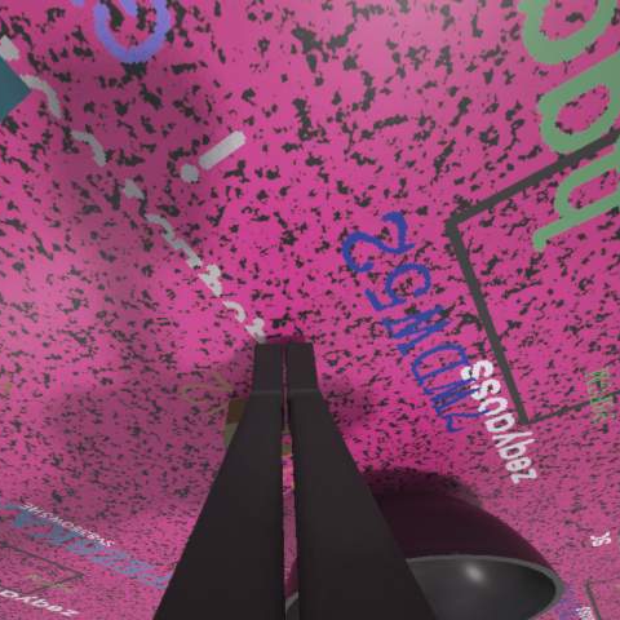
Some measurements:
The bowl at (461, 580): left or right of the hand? right
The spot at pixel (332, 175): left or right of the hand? right
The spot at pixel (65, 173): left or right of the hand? left
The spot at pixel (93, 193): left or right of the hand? left
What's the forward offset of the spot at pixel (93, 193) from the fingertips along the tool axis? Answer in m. 0.006 metres
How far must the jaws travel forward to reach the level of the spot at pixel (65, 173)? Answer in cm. 0.7 centimetres
